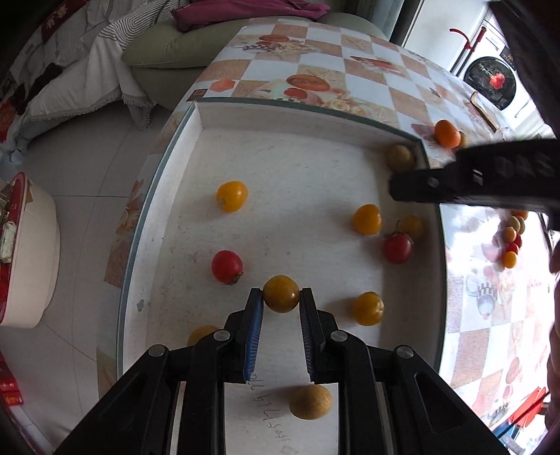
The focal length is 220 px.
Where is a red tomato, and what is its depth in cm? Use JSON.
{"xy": [226, 263], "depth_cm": 12.6}
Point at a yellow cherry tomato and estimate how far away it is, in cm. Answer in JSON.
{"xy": [366, 220], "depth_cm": 14.1}
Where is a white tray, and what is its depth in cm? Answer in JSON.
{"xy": [308, 166], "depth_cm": 17.0}
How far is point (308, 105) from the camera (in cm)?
15.4
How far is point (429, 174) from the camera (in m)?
0.091
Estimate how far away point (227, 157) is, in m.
0.169
